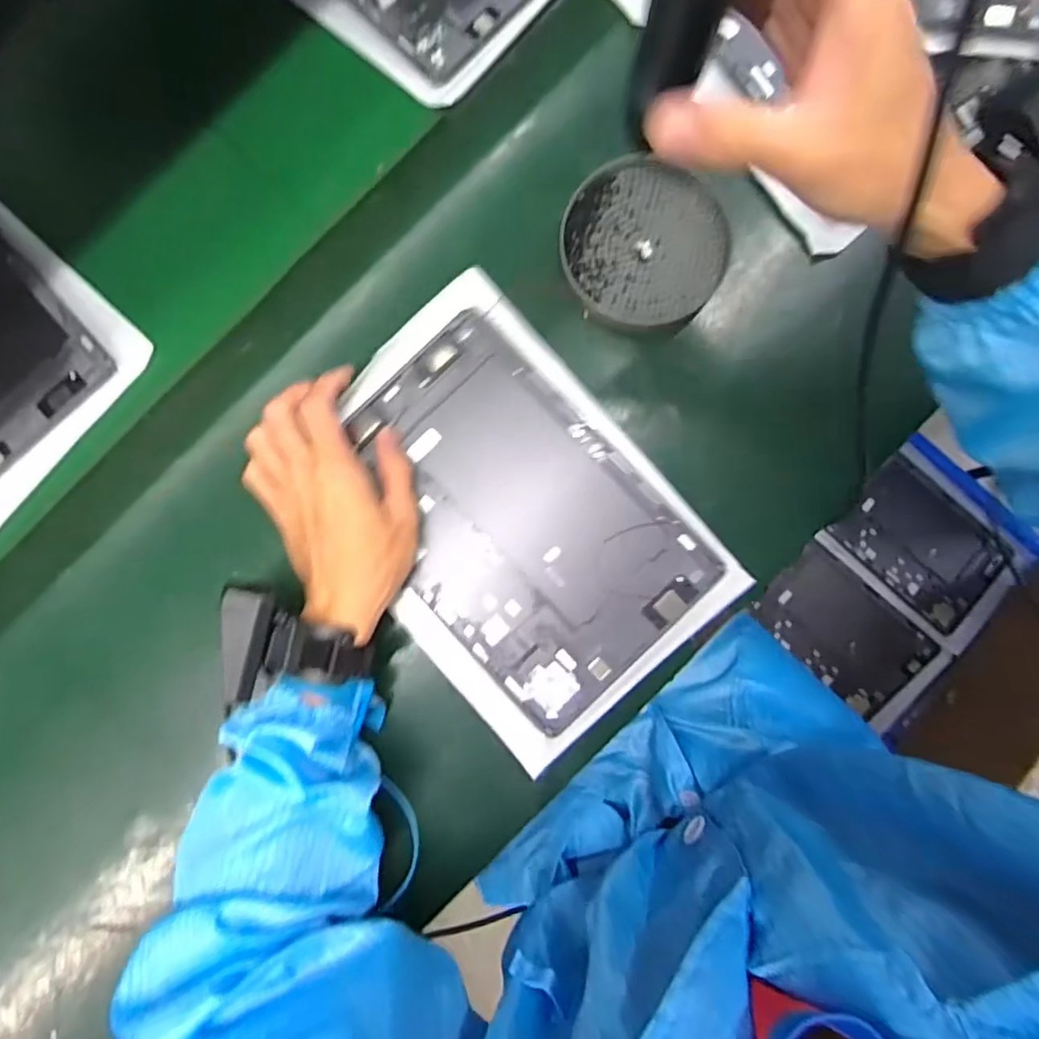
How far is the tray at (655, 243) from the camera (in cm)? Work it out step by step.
Edge pixels: (644, 154), (644, 333)
Physical span ≈ 12.2 cm
Apparent span = 333 − 154 = 179 px
Focal length ≈ 600 px
Depth = focal length × physical span ÷ apparent span = 600 × 12.2 ÷ 179 = 40.9 cm
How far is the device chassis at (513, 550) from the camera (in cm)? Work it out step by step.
Edge pixels: (379, 389), (640, 658)
Physical span ≈ 25.8 cm
Apparent span = √((640 − 379)² + (658 − 389)²) = 375 px
Depth = focal length × physical span ÷ apparent span = 600 × 25.8 ÷ 375 = 41.3 cm
